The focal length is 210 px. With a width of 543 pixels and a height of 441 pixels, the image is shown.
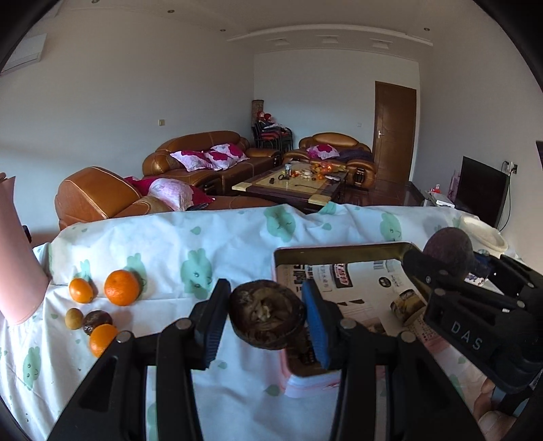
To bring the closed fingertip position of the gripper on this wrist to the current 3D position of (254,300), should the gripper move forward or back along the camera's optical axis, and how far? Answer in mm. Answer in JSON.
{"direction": "back", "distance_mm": 30}

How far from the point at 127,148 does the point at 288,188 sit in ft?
6.444

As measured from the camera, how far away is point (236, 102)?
3516 millimetres

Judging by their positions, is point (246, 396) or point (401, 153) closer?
point (246, 396)

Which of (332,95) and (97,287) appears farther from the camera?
(332,95)

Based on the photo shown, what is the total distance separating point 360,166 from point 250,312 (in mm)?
3399

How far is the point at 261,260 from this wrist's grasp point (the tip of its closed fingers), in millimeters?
125

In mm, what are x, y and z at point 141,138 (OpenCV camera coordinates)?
(-1551, -1172, 2060)

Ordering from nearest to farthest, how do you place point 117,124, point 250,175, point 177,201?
1. point 177,201
2. point 117,124
3. point 250,175

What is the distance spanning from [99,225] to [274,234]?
10.99 inches

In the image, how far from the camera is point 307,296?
10.6cm

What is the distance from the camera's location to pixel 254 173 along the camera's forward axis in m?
2.825

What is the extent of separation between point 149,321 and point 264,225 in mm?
183

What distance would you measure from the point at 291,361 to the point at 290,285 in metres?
0.096

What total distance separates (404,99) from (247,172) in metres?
3.583

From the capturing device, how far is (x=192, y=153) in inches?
87.80

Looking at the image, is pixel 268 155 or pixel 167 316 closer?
pixel 167 316

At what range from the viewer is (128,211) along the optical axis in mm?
881

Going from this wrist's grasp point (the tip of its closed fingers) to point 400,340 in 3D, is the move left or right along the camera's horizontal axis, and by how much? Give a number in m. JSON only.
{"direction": "right", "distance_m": 0.053}

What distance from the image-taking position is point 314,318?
3.55 inches

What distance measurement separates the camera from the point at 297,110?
3.806 m

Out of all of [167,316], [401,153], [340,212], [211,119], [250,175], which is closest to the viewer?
[167,316]

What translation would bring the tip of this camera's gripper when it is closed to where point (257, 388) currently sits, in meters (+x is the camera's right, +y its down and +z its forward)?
(-0.007, 0.093, 0.004)

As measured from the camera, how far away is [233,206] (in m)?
1.438

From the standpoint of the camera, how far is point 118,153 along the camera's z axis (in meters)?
1.837

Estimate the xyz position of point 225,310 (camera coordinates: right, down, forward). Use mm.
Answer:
(-21, 40, 100)

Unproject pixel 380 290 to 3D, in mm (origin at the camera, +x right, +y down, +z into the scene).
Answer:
(146, 74, 227)
